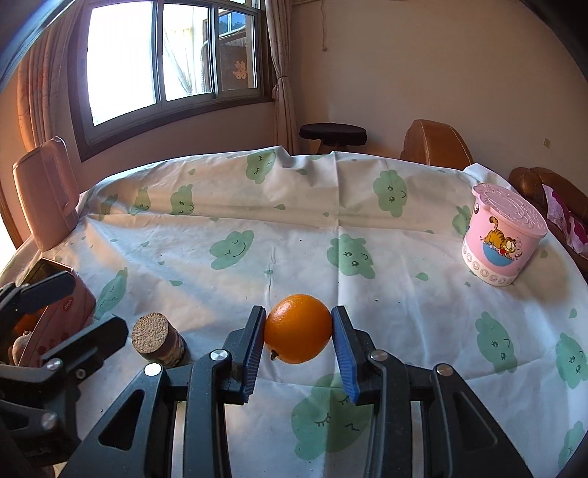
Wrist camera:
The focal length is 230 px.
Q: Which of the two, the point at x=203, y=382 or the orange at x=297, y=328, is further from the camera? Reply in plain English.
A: Of the point at x=203, y=382 and the orange at x=297, y=328, the more distant from the viewpoint is the orange at x=297, y=328.
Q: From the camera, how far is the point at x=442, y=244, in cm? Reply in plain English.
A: Seen from the camera, the point at x=442, y=244 lies at a depth of 22.8 centimeters.
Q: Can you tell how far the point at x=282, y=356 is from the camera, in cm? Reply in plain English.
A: Relative to the camera, the point at x=282, y=356 sits at a depth of 10.8 centimeters.
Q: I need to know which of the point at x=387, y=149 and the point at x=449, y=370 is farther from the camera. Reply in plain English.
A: Between the point at x=387, y=149 and the point at x=449, y=370, the more distant from the lens is the point at x=387, y=149.
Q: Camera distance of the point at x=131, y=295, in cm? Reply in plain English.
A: The distance from the camera to the point at x=131, y=295 comes out to 17.9 centimeters.
